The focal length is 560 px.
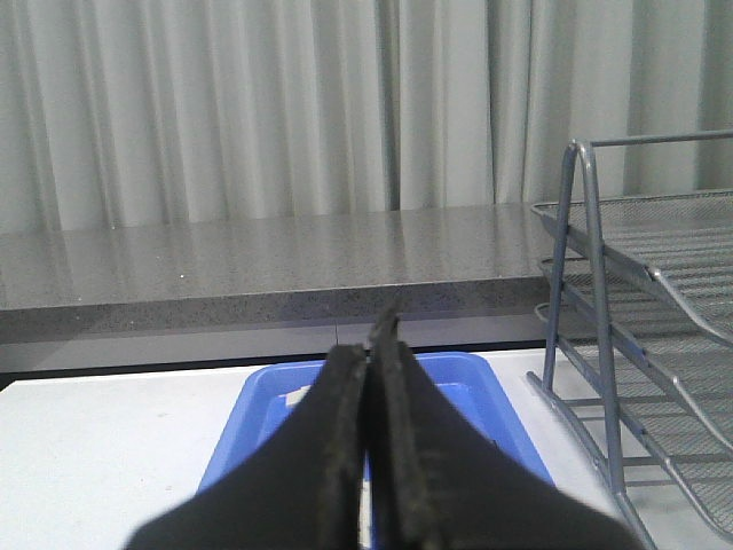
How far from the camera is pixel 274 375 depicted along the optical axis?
2.043 ft

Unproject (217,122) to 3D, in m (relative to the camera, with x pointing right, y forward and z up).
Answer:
(-0.322, 1.208, 0.273)

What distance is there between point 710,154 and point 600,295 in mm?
989

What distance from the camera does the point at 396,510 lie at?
2.69 inches

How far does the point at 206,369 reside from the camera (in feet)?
2.309

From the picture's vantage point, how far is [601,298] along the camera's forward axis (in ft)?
1.359

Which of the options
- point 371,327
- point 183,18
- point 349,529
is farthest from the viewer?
point 183,18

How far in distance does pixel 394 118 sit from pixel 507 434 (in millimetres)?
854

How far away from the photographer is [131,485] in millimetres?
487

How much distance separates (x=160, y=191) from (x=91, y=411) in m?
0.722

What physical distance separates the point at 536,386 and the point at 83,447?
0.465 meters

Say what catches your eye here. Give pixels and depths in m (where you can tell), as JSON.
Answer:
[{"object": "white table", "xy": [104, 435], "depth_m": 0.567}, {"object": "blue tray", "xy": [470, 385], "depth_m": 0.601}, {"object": "rack", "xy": [643, 332]}]

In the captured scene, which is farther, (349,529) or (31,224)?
(31,224)

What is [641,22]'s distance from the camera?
3.771 feet

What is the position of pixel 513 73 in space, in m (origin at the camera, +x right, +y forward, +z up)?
(0.299, 1.151, 0.358)

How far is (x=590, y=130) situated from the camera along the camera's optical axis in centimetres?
119.6

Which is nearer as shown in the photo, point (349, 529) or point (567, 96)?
point (349, 529)

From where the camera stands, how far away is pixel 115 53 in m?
1.164
